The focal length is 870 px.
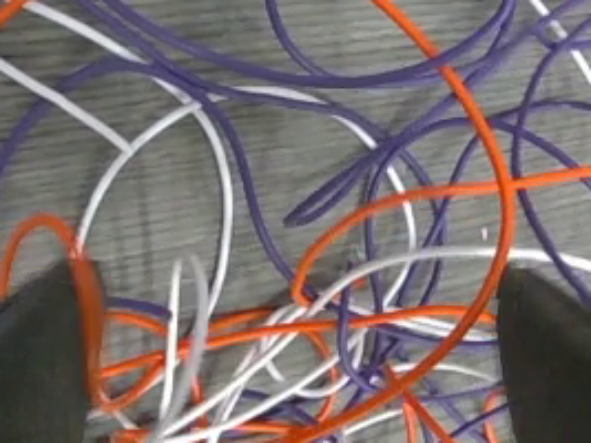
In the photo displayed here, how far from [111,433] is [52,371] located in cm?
8.1

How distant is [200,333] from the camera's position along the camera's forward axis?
0.19 m

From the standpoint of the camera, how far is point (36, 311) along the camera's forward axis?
115 millimetres

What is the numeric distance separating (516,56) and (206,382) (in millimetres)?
102

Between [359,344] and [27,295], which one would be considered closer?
[27,295]

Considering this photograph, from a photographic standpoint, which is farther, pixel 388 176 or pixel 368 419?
pixel 368 419

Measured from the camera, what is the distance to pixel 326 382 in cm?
20.7

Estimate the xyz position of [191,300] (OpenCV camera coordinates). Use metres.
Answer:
(-0.022, 0.017, 0.190)

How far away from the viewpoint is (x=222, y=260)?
18.7 centimetres

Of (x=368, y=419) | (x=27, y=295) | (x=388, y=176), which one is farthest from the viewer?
(x=368, y=419)

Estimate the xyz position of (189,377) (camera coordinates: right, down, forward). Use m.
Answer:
(-0.022, 0.033, 0.186)

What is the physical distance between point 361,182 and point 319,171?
0.036 feet

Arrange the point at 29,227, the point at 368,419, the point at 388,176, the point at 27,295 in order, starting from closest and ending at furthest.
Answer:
the point at 27,295, the point at 29,227, the point at 388,176, the point at 368,419

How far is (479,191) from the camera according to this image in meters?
0.19

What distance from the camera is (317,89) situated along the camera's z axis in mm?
182

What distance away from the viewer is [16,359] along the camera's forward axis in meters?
0.10

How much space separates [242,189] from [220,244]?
13 millimetres

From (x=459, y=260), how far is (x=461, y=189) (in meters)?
0.03

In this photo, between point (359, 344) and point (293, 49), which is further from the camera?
point (359, 344)

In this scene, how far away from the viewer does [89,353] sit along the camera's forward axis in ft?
0.45

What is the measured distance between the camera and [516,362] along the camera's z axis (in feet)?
0.42

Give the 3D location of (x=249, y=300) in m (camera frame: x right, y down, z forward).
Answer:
(-0.010, 0.017, 0.195)

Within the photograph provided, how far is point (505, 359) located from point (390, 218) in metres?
0.07
